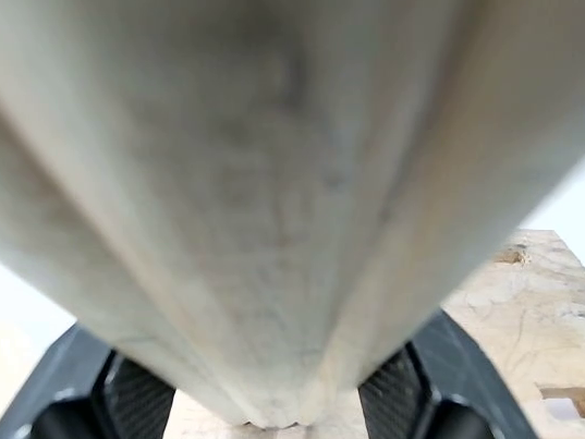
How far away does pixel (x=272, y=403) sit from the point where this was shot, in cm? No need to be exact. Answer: 8 cm
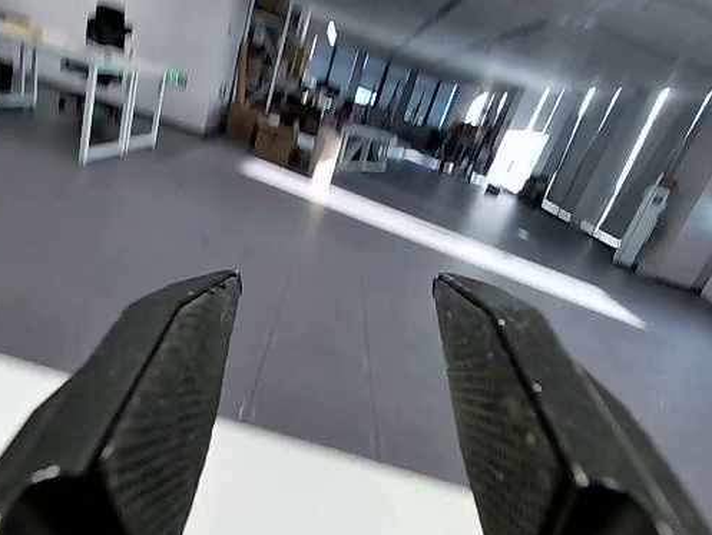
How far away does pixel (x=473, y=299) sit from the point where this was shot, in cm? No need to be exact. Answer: 8 cm
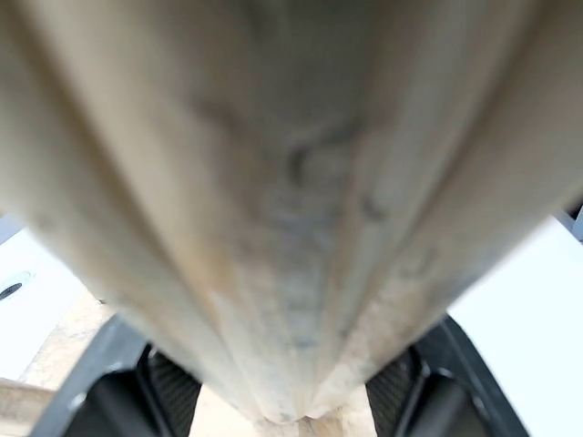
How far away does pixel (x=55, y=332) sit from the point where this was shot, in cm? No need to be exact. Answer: 18 cm
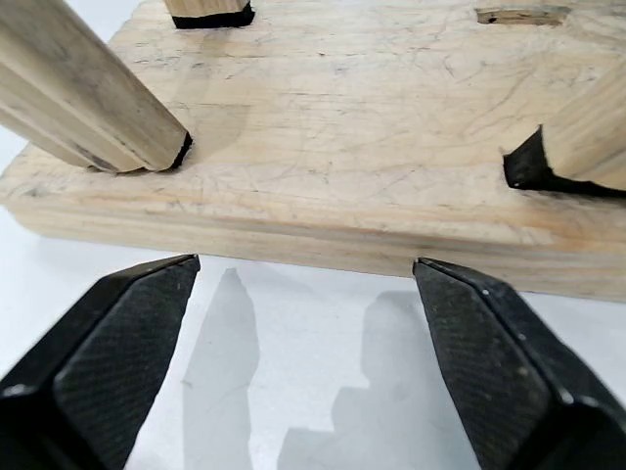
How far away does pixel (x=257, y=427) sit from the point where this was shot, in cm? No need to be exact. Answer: 10 cm
